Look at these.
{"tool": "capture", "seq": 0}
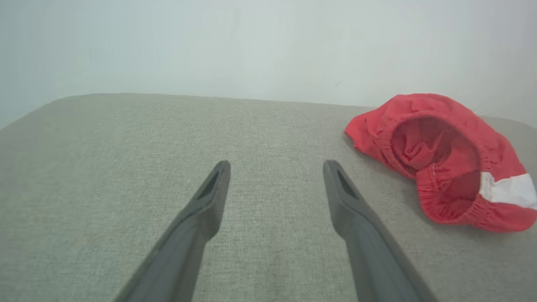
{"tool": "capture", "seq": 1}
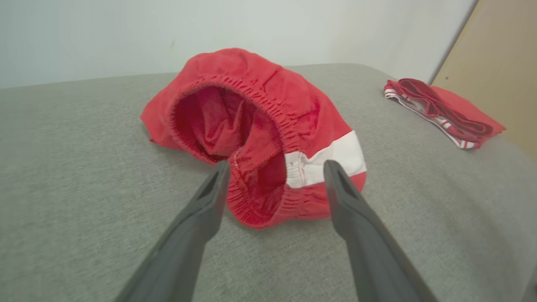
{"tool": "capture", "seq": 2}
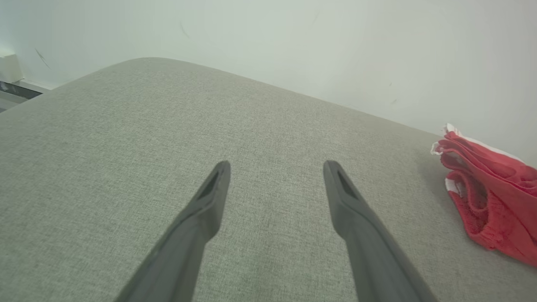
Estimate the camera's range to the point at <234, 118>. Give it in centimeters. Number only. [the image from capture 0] 35.8
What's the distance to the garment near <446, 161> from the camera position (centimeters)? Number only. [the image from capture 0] 21.4
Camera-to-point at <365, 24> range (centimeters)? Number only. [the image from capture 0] 55.8
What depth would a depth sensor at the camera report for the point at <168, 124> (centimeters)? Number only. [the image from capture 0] 33.0
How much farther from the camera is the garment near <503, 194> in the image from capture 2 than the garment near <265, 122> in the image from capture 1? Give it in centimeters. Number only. 5.2
